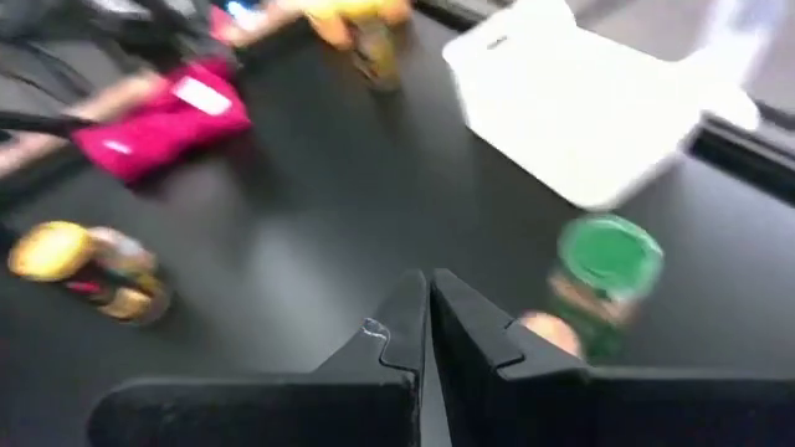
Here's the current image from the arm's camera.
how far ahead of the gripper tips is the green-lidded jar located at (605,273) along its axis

0.082 m

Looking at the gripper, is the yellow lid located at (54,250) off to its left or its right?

Left

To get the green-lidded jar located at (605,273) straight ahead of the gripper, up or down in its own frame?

Down

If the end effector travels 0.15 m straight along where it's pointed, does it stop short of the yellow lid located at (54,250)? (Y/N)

Y

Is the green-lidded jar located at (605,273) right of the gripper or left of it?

Right

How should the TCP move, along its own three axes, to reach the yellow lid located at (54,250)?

0.281 m to the left, 0.078 m down and 0.193 m forward

